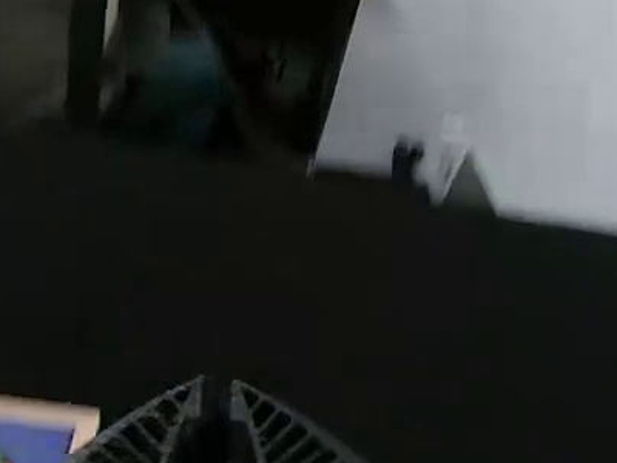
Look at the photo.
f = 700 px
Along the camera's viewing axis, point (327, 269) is 43.7 cm out.
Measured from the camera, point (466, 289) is 44.9 cm away.
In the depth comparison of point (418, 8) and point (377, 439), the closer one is point (377, 439).
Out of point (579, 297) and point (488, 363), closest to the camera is point (488, 363).
